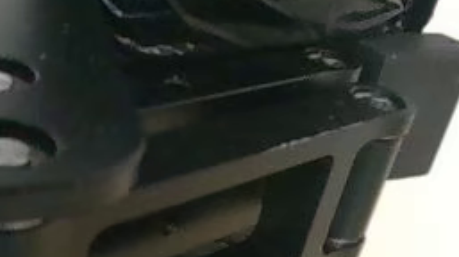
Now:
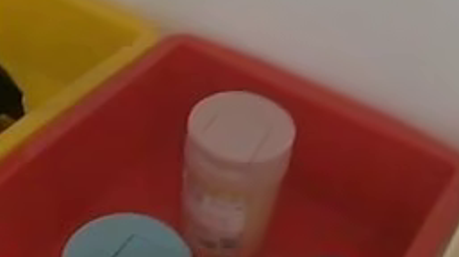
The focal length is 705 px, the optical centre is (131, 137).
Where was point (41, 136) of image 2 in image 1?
out of view
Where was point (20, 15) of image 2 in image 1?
out of view
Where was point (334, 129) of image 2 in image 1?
out of view
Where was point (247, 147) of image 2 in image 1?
out of view
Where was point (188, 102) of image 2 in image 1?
out of view
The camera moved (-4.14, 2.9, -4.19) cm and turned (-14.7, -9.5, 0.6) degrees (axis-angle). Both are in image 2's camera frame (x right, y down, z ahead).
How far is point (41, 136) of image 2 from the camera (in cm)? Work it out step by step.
Same point in image 1: out of view, so can't triangulate
Depth by eye ≈ 33.7 cm
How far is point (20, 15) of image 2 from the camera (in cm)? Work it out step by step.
Same point in image 1: out of view, so can't triangulate
Depth by eye ≈ 46.9 cm
